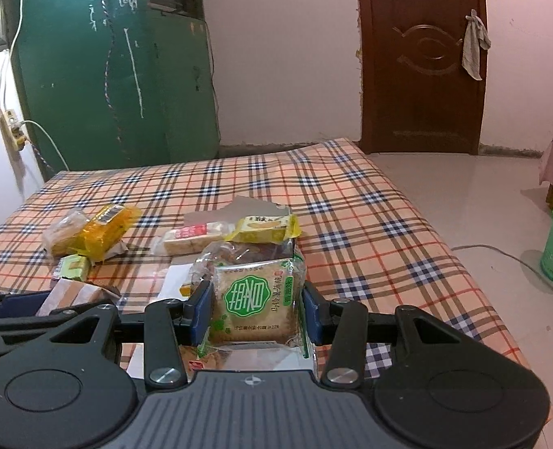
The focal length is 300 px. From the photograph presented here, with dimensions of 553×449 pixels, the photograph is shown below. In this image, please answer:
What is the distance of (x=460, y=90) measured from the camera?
1.569 meters

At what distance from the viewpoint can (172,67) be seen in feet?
2.896

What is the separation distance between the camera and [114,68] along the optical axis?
0.738 m

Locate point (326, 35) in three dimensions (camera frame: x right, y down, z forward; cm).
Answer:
(29.0, -102.7, 140.9)

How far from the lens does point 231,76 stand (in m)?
1.501

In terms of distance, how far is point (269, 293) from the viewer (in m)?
0.124

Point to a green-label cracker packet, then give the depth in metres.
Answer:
(259, 302), 0.122 metres

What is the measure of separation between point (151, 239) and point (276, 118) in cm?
139.3

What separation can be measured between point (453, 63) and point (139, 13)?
5.853 ft

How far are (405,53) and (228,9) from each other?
1044mm

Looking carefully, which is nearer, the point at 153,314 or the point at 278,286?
the point at 153,314

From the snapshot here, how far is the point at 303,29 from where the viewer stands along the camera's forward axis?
54.49 inches

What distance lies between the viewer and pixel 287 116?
65.34 inches

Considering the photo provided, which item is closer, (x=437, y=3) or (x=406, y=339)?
(x=406, y=339)

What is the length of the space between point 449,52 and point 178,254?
1952 millimetres

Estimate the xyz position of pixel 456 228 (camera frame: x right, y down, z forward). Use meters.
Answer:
(0.770, 0.025, 1.126)

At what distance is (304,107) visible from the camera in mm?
1637

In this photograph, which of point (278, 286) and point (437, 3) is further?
point (437, 3)
